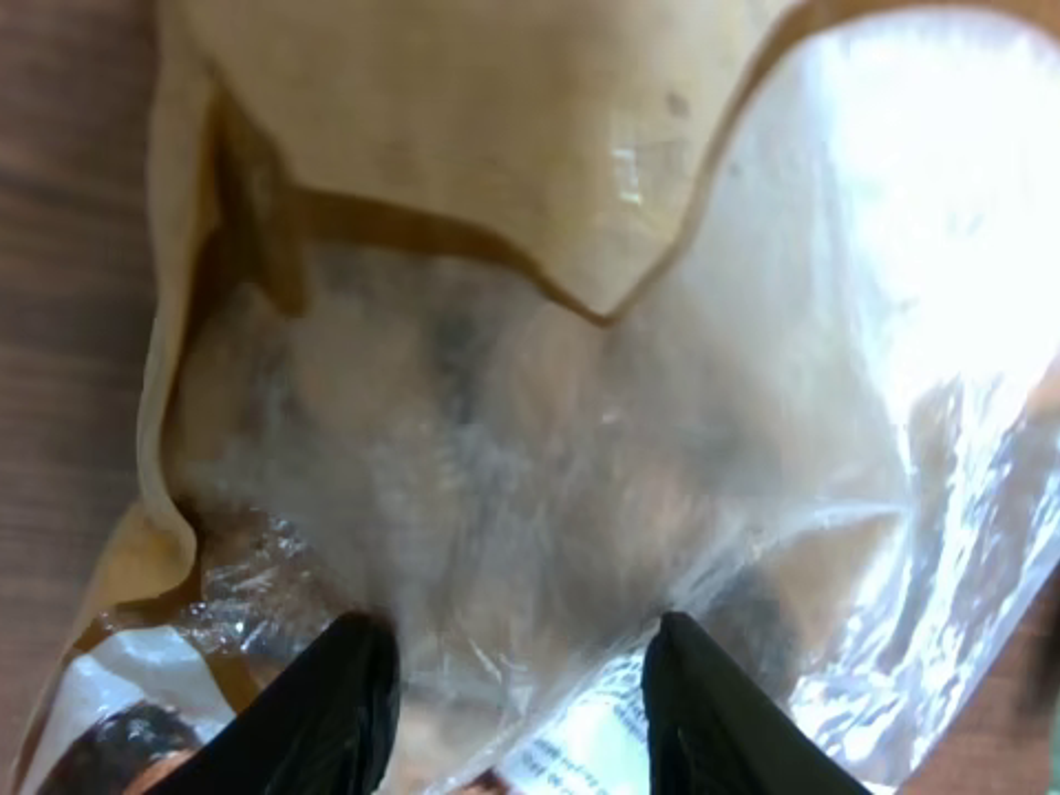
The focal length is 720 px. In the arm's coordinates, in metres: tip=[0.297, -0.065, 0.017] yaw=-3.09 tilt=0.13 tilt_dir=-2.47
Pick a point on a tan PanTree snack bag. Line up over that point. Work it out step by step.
Tan PanTree snack bag: pixel (676, 294)
Going straight down, the gripper lands at: (484, 604)
Error right in the picture ≈ 0.028 m
Error up in the picture ≈ 0.043 m
Picture right, in the arm's axes = (cos(yaw), sin(yaw)) = (cos(-3.09), sin(-3.09)) = (-0.999, -0.052)
Picture up, in the arm's axes = (-sin(yaw), cos(yaw)) = (0.052, -0.999)
Move = error right × picture right + error up × picture up = 0.028 × (-0.999, -0.052) + 0.043 × (0.052, -0.999) = (-0.026, -0.044) m
Target = tip + move = (0.297, -0.065) + (-0.026, -0.044) = (0.271, -0.109) m
Length of the move = √((-0.026)² + (-0.044)²) = 0.051 m
Lined up before moving (within 0.02 m)? 0.051 ≥ 0.02, so no
